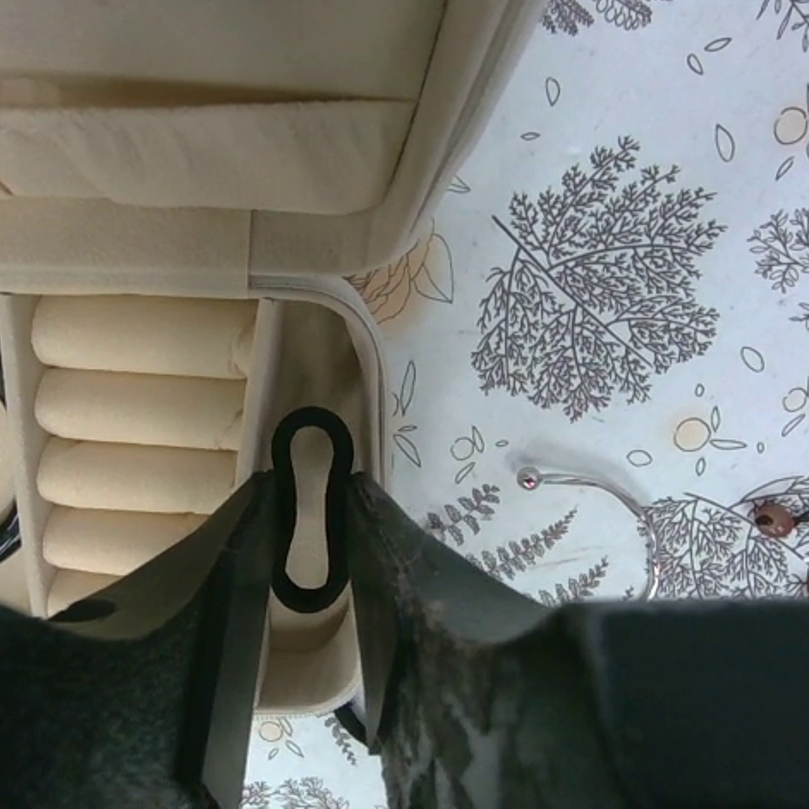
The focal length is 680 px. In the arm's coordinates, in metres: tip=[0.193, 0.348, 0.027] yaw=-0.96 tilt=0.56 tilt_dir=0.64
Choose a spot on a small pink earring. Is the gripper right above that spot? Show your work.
Small pink earring: at (780, 521)
Going straight down, the gripper lands at: (310, 488)
Offset right in the image ≈ 0.118 m
Offset up in the image ≈ -0.016 m
Image right, in the arm's axes = (cos(yaw), sin(yaw)) = (cos(-0.96), sin(-0.96)) = (0.574, -0.819)
Image up, in the arm's axes = (-sin(yaw), cos(yaw)) = (0.819, 0.574)
Move = offset right × image right + offset up × image up = 0.118 × (0.574, -0.819) + (-0.016) × (0.819, 0.574) = (0.055, -0.106) m
Goal = tip + move = (0.193, 0.348) + (0.055, -0.106) = (0.248, 0.242) m
Distance to move = √(0.055² + (-0.106)²) = 0.119 m
Lined up (within 0.02 m)? 0.119 ≥ 0.02, so no
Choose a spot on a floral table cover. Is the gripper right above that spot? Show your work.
Floral table cover: at (720, 243)
Going straight down, the gripper lands at: (310, 488)
Offset right in the image ≈ 0.093 m
Offset up in the image ≈ 0.052 m
Image right, in the arm's axes = (cos(yaw), sin(yaw)) = (cos(-0.96), sin(-0.96)) = (0.574, -0.819)
Image up, in the arm's axes = (-sin(yaw), cos(yaw)) = (0.819, 0.574)
Move = offset right × image right + offset up × image up = 0.093 × (0.574, -0.819) + 0.052 × (0.819, 0.574) = (0.096, -0.046) m
Goal = tip + move = (0.193, 0.348) + (0.096, -0.046) = (0.289, 0.302) m
Distance to move = √(0.096² + (-0.046)²) = 0.106 m
Lined up (within 0.02 m)? 0.106 ≥ 0.02, so no
